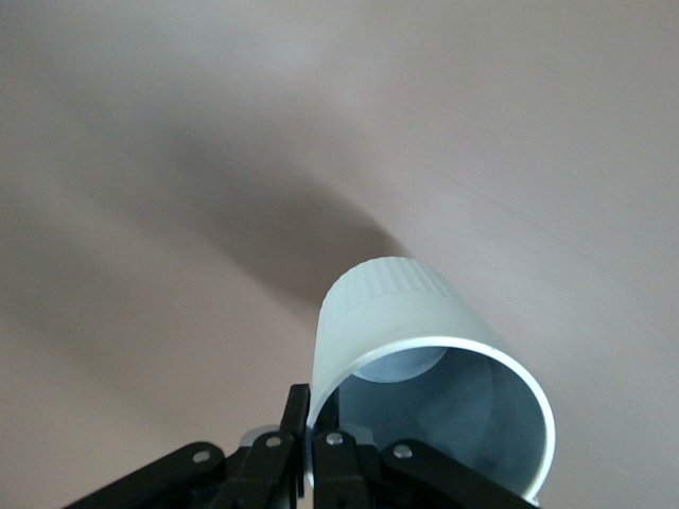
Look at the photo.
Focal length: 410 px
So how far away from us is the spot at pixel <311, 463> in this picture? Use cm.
Estimated at 13.2 cm.
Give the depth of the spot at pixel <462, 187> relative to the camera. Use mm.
Roughly 270 mm from the viewpoint.
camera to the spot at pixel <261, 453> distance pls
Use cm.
It's roughly 11.1 cm from the lens.
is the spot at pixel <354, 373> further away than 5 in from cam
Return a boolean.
True
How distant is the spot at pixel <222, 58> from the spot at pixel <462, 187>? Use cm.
Around 17.8 cm, point to point.
